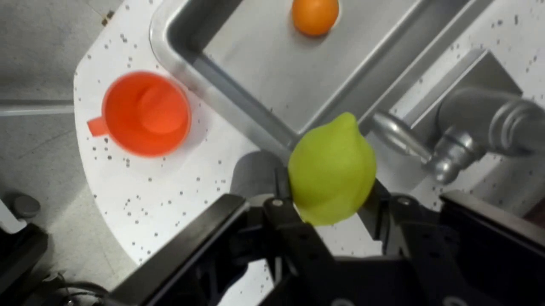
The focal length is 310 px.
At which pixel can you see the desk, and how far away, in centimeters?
(170,191), 26.7 centimeters

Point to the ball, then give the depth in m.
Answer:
(315, 16), 0.254 m

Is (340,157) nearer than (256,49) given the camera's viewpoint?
Yes

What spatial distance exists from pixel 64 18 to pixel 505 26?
81.6cm

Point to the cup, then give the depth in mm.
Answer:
(147,113), 243 mm

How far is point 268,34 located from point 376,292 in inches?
9.72

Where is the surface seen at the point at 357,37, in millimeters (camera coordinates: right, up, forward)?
(76, 104, 282)

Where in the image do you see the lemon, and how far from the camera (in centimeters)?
(334,166), 13.6 centimeters

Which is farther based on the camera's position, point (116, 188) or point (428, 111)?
point (116, 188)

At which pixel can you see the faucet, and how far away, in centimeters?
(481, 118), 19.6 centimeters

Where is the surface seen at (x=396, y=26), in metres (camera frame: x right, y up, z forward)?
(0.111, 0.113, 0.279)

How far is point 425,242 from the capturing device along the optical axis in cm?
9.4

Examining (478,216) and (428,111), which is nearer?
(478,216)

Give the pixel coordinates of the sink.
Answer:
(272, 63)

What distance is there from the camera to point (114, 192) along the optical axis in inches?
10.38

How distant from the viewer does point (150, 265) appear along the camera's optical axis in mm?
88

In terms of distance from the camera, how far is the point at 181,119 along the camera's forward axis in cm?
24.6

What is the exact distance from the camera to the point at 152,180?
264 millimetres

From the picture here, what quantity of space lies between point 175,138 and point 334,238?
16.4cm

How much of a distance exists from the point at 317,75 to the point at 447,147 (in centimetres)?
13.0

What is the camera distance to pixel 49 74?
726 millimetres

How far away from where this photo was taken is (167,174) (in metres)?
0.263

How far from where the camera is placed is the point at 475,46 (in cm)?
23.4
